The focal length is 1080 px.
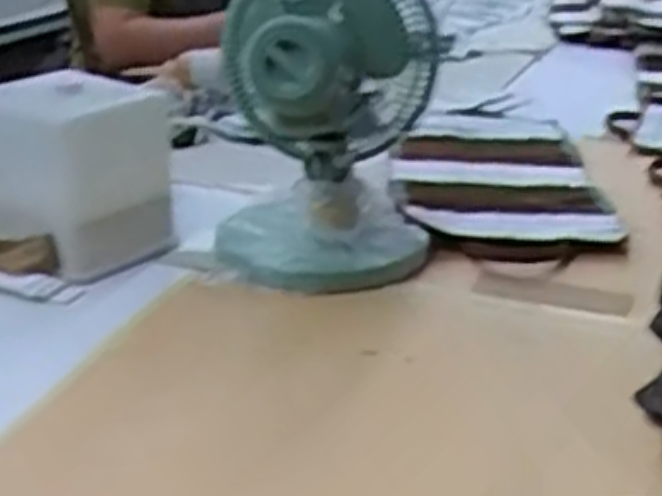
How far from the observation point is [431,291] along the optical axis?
1.035m

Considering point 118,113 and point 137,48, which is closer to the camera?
point 118,113

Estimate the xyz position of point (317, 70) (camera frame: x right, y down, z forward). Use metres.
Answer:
(-0.013, -0.165, 1.014)

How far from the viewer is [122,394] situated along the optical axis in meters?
0.817

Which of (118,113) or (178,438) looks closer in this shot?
(178,438)

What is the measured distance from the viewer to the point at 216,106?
67.69 inches

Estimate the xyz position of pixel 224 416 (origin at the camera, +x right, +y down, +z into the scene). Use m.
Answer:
(-0.080, 0.127, 0.814)

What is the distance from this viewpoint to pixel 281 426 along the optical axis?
0.816m

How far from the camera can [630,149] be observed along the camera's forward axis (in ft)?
5.049

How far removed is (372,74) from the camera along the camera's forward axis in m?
1.122

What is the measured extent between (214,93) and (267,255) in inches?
30.02

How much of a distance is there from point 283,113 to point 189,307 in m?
0.204

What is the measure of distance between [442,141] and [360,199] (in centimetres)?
47.0

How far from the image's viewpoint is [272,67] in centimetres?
100.9

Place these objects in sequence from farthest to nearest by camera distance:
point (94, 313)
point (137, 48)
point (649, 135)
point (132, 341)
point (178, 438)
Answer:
point (137, 48), point (649, 135), point (94, 313), point (132, 341), point (178, 438)

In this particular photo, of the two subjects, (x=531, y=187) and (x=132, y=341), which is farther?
(x=531, y=187)

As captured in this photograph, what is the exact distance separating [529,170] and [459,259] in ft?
1.110

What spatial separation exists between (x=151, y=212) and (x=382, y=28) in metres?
0.304

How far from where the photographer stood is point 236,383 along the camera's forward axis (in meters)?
0.850

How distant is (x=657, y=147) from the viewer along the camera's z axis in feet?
5.027

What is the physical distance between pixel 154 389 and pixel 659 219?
0.650 meters

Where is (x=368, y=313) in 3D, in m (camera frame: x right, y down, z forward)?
(0.035, 0.061, 0.992)

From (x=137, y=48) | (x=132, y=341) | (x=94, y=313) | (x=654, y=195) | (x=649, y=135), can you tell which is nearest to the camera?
(x=132, y=341)
